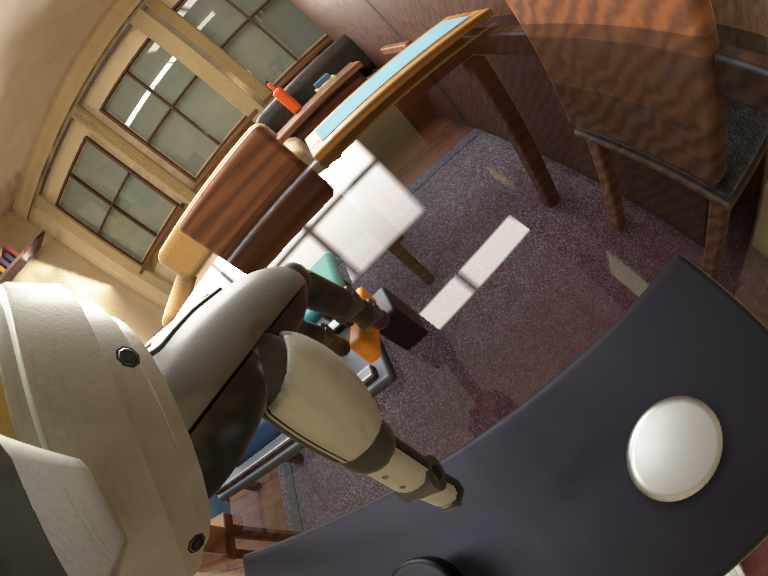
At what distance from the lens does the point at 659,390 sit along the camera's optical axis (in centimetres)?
12.6

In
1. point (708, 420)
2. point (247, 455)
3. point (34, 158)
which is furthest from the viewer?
point (34, 158)

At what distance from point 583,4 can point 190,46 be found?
342.3 cm

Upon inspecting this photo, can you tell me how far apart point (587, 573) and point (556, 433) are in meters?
0.082

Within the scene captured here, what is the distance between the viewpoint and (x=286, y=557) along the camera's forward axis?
215 mm

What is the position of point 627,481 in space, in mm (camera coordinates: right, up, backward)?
(119, -95, -114)

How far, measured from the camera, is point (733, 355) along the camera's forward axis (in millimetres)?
101

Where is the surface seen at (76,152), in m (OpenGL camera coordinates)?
(-3.421, 1.507, -2.392)

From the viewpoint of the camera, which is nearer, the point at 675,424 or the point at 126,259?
the point at 675,424

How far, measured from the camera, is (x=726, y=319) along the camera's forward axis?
111mm

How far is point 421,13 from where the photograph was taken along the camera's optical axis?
1014mm

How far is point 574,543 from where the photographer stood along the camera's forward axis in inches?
4.47

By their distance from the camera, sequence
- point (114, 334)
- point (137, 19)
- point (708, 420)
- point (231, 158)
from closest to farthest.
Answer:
point (114, 334), point (708, 420), point (231, 158), point (137, 19)

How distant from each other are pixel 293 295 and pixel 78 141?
4327 mm

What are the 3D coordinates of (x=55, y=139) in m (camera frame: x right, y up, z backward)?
(-3.620, 1.636, -2.150)

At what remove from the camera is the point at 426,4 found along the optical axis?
0.924 metres

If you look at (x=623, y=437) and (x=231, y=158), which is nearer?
(x=623, y=437)

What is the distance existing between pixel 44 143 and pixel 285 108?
3.054 m

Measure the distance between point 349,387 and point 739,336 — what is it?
0.638 feet

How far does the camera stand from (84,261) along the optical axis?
304.8 cm

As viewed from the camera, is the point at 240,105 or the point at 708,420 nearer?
the point at 708,420

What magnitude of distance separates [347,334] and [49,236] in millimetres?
4828

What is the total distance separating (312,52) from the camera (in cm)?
263.8
